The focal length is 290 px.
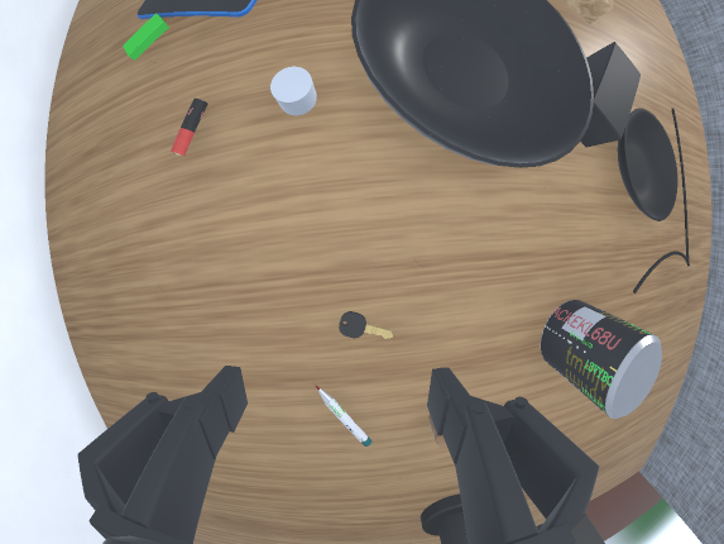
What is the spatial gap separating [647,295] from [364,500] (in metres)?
0.448

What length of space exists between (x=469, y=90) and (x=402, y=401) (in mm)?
285

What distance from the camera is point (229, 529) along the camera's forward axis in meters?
0.303

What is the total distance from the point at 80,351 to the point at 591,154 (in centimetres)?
63.7

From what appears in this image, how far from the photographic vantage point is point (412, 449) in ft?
0.880

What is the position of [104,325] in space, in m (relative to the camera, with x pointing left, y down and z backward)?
(0.291, 0.058, -0.234)

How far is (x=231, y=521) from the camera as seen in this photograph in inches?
11.69

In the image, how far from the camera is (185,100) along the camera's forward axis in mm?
197

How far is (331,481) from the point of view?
276 mm

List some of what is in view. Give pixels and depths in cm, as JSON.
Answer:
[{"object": "key", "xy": [360, 327], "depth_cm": 23.6}, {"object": "cylinder", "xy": [293, 90], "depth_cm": 17.6}, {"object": "block", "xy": [610, 94], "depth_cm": 15.5}, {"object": "bowl", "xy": [475, 66], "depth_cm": 19.6}, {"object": "battery", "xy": [188, 127], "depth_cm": 19.1}, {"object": "pen", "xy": [344, 418], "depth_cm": 24.7}]

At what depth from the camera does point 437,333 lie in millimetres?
243

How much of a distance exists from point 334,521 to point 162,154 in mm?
479

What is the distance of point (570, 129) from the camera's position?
17.2 cm

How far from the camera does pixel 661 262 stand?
0.240m

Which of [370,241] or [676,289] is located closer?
[370,241]

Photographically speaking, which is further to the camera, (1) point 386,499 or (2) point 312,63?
(1) point 386,499

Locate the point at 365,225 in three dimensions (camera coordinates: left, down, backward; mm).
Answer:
(-3, -36, -225)
